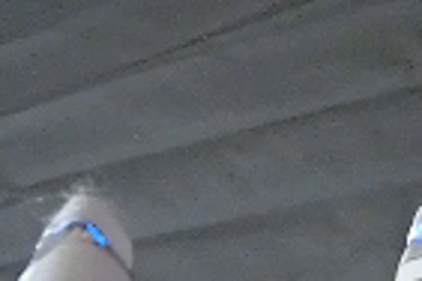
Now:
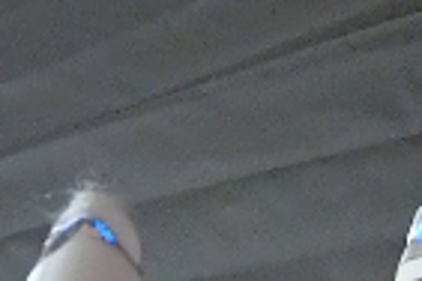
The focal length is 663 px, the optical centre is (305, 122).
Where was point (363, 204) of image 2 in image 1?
[372, 152]
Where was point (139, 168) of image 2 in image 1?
[155, 119]
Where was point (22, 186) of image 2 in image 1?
[43, 137]
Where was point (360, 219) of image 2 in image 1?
[369, 166]
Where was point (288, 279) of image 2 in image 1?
[299, 224]
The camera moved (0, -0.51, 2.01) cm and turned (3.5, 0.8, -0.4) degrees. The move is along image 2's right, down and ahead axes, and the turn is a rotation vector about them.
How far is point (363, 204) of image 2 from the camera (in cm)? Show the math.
Match in image 1: (372, 152)
Lens distortion: small, but non-square pixels can throw off triangulation
Estimated depth ≈ 62.9 cm
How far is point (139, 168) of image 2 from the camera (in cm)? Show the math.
Match in image 1: (155, 119)
Lens distortion: small
With the camera's turn undone = (155, 119) rotated by (-3.5, -0.8, 0.4) degrees = (145, 159)
Shift in y = 159 − 168 = -9 px, too small to triangulate
Estimated depth ≈ 70.8 cm
